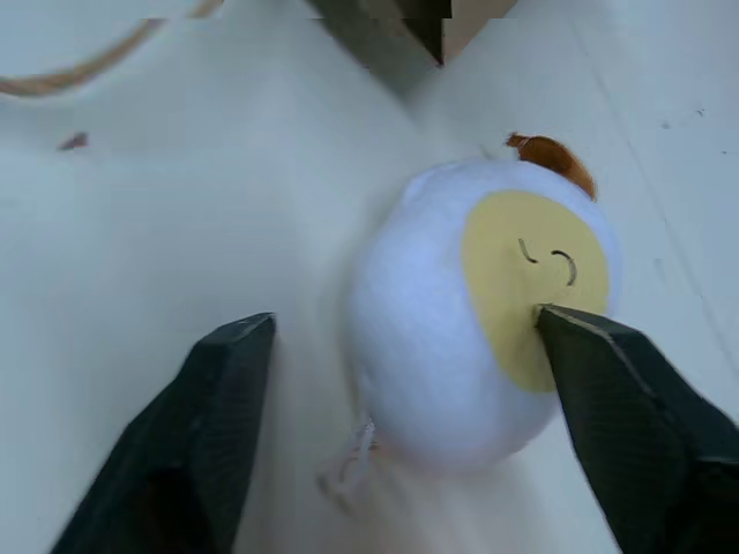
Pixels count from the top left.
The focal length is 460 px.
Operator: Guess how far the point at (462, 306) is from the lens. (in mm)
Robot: 91 millimetres
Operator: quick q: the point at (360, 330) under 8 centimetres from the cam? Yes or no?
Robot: no
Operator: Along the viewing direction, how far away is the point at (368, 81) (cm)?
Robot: 14.2 centimetres
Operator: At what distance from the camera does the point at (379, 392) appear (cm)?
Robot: 9.3 centimetres
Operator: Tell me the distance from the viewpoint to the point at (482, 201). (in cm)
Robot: 10.4 centimetres
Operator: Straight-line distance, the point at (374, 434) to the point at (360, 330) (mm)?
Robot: 23 millimetres
